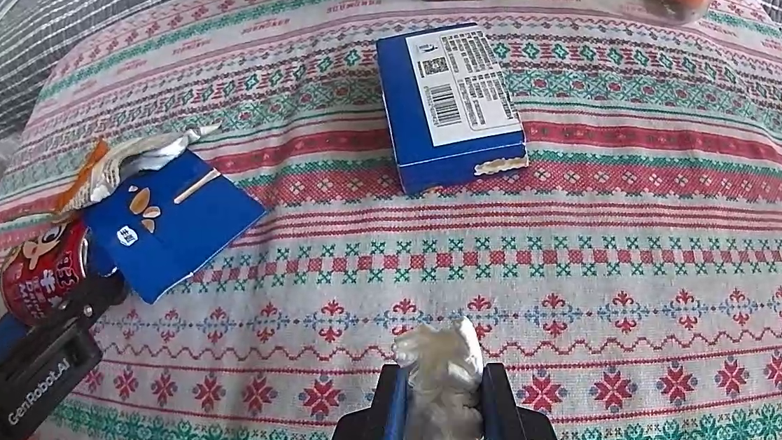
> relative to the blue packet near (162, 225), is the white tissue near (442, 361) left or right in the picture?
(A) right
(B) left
(A) right
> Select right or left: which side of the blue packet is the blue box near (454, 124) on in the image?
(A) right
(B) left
(A) right
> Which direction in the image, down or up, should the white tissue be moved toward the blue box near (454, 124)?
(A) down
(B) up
(B) up
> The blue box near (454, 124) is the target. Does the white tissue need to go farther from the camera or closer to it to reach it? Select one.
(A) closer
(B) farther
(B) farther
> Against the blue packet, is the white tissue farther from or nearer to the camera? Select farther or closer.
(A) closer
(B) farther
(A) closer
